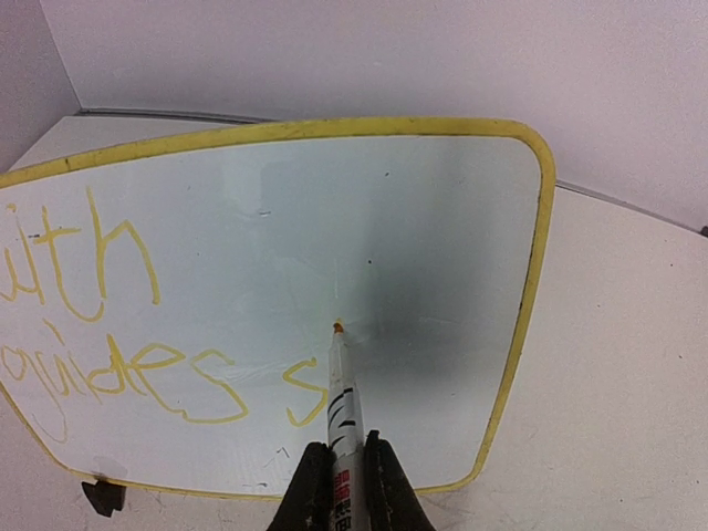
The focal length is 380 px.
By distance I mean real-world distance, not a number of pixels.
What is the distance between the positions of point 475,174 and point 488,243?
0.028m

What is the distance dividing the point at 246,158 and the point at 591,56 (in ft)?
1.290

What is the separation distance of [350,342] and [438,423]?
0.242 feet

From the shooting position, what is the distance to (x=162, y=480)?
201 millimetres

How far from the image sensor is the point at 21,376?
17.4 cm

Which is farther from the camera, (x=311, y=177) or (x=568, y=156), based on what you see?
(x=568, y=156)

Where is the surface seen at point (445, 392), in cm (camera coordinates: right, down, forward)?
(4.8, 6.1, 17.5)

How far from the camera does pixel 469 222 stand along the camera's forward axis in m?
0.134

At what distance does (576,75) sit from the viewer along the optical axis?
32.9 cm

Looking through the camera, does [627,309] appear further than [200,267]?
Yes

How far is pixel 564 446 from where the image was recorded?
23.8 cm

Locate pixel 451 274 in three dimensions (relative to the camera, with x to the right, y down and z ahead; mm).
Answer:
(41, 3, 145)

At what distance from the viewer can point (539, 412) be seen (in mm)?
257

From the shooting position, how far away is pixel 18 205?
12.6cm

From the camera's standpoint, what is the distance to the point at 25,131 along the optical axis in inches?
19.73

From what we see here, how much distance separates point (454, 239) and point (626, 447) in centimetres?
26.4

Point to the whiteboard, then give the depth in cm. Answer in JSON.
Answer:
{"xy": [266, 254], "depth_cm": 13.9}

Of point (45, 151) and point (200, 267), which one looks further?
point (45, 151)
